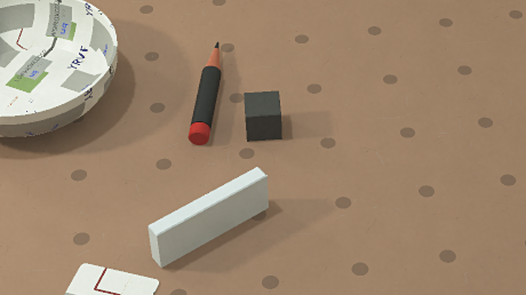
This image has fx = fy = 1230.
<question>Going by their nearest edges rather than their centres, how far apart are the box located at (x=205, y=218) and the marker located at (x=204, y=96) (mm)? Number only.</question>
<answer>64</answer>
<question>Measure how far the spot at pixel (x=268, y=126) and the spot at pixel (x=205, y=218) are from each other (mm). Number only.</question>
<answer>103</answer>
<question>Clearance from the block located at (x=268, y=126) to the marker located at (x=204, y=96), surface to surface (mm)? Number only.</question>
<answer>22</answer>
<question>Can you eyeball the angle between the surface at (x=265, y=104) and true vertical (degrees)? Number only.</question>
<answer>90</answer>
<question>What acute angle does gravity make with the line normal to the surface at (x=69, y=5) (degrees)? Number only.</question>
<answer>84</answer>
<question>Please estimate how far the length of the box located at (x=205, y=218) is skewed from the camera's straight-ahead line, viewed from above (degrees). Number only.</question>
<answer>57</answer>
